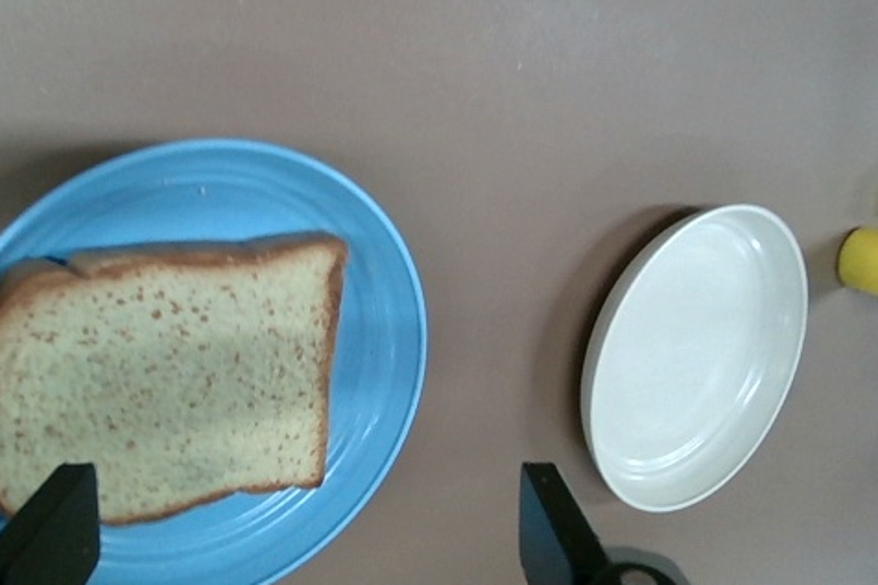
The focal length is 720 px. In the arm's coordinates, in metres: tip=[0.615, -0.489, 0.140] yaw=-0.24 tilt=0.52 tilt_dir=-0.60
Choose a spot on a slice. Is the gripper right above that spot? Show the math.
Slice: at (168, 366)
Where the gripper would land: (177, 304)
Gap right in the image ≈ -0.005 m
Gap up in the image ≈ -0.024 m
Image right, in the arm's axes = (cos(yaw), sin(yaw)) = (cos(-0.24), sin(-0.24)) = (0.971, -0.238)
Image up, in the arm's axes = (-sin(yaw), cos(yaw)) = (0.238, 0.971)
Move = gap right × image right + gap up × image up = -0.005 × (0.971, -0.238) + (-0.024) × (0.238, 0.971) = (-0.011, -0.022) m
Goal = tip + move = (0.615, -0.489) + (-0.011, -0.022) = (0.604, -0.511) m
Length of the move = √((-0.011)² + (-0.022)²) = 0.025 m
Lined up (within 0.02 m)? 0.025 ≥ 0.02, so no
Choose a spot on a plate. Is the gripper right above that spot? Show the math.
Plate: at (701, 327)
Where the gripper would land: (177, 304)
Gap right in the image ≈ 0.339 m
Gap up in the image ≈ -0.096 m
Image right, in the arm's axes = (cos(yaw), sin(yaw)) = (cos(-0.24), sin(-0.24)) = (0.971, -0.238)
Image up, in the arm's axes = (-sin(yaw), cos(yaw)) = (0.238, 0.971)
Move = gap right × image right + gap up × image up = 0.339 × (0.971, -0.238) + (-0.096) × (0.238, 0.971) = (0.306, -0.174) m
Goal = tip + move = (0.615, -0.489) + (0.306, -0.174) = (0.921, -0.663) m
Length of the move = √(0.306² + (-0.174)²) = 0.352 m
Lined up (within 0.02 m)? 0.352 ≥ 0.02, so no
